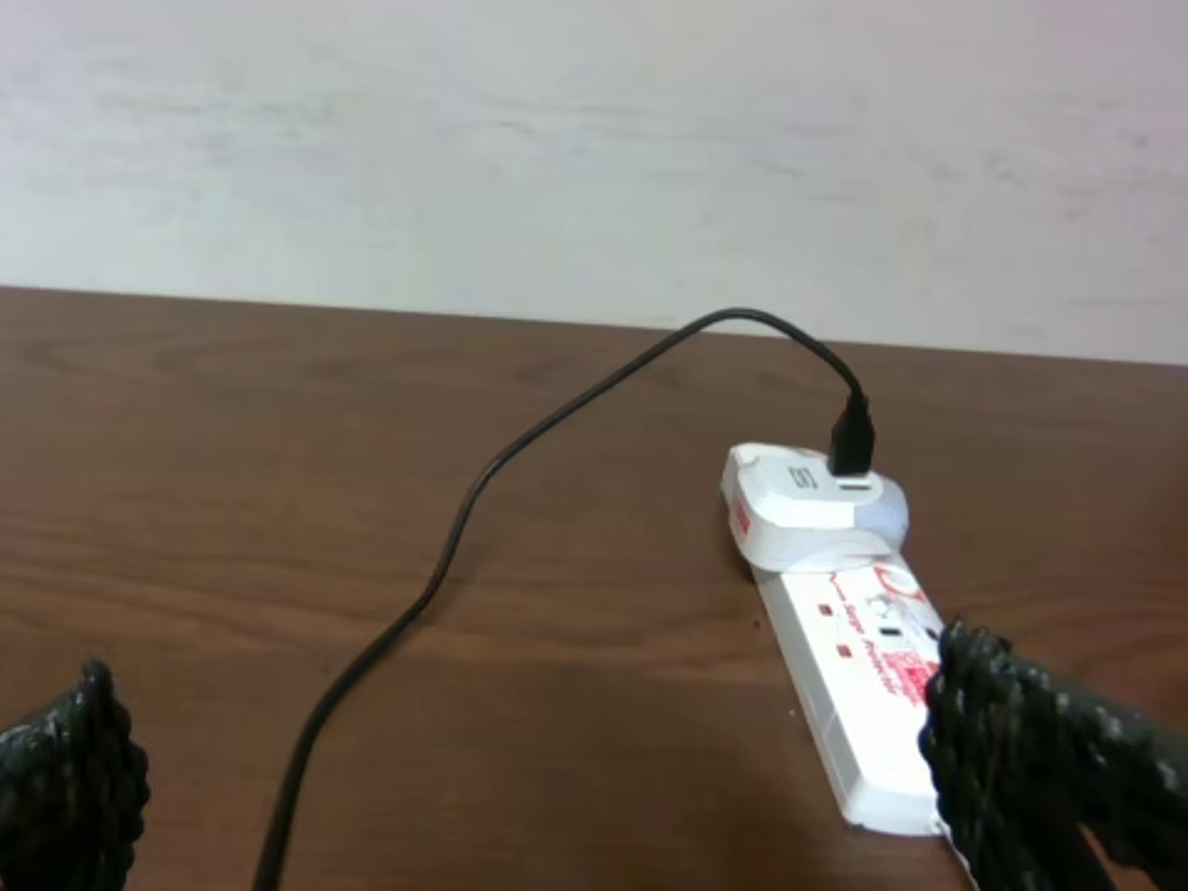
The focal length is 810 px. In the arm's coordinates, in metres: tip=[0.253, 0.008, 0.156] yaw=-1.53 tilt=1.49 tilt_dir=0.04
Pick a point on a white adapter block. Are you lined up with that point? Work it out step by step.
White adapter block: at (815, 503)
Spot straight below the gripper: below the image
Offset right in the image ≈ 0.132 m
Offset up in the image ≈ 0.209 m
Image right, in the arm's axes = (cos(yaw), sin(yaw)) = (cos(-1.53), sin(-1.53)) = (0.041, -0.999)
Image up, in the arm's axes = (-sin(yaw), cos(yaw)) = (0.999, 0.041)
Move = offset right × image right + offset up × image up = 0.132 × (0.041, -0.999) + 0.209 × (0.999, 0.041) = (0.214, -0.123) m
Goal = tip + move = (0.253, 0.008) + (0.214, -0.123) = (0.467, -0.115) m
Length of the move = √(0.214² + (-0.123)²) = 0.247 m
Lined up (within 0.02 m)? 0.247 ≥ 0.02, so no
